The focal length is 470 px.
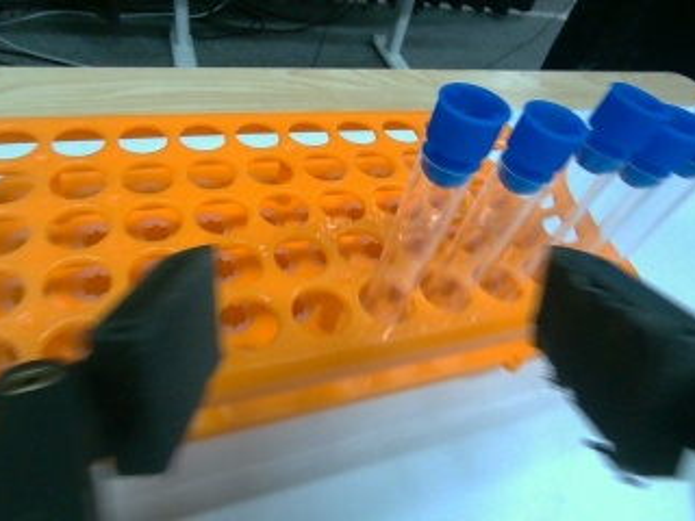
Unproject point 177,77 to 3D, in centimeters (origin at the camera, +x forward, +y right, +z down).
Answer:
(33.6, -12.3, -13.3)

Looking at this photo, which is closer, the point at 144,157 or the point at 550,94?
the point at 144,157

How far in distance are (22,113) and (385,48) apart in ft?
5.508

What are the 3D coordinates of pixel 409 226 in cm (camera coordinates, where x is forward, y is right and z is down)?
(13.3, 1.7, -0.9)

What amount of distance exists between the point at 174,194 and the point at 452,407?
0.437ft

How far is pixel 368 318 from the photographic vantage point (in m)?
0.149

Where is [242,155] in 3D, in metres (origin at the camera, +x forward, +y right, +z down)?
(0.186, -0.042, -0.042)

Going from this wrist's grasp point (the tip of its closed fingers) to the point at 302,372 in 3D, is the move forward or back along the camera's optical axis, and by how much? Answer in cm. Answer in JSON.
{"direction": "forward", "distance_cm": 2.3}

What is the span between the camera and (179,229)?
0.160 metres

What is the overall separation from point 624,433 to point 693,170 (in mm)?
112

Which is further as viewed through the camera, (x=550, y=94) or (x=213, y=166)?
(x=550, y=94)

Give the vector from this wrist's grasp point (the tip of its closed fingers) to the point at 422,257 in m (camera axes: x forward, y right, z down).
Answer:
(0.026, 0.016, -0.009)

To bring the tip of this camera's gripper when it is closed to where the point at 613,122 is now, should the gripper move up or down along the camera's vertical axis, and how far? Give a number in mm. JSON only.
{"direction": "up", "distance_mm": 42}

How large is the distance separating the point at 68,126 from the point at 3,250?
2.27 inches

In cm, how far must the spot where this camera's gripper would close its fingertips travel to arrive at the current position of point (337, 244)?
5.6

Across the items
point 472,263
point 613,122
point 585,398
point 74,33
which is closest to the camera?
point 585,398

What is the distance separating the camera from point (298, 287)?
0.151 metres

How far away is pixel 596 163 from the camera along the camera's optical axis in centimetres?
12.8

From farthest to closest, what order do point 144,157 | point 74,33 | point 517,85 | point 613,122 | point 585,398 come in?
point 74,33 → point 517,85 → point 144,157 → point 613,122 → point 585,398

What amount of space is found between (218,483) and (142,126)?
0.136 meters

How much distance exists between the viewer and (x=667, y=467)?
0.227ft

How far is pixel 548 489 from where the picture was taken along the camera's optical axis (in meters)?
0.174

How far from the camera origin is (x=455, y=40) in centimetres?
204.1

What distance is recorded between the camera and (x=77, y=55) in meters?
1.406

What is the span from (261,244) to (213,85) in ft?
0.741

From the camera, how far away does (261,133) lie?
20.5 cm

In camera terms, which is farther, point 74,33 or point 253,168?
point 74,33
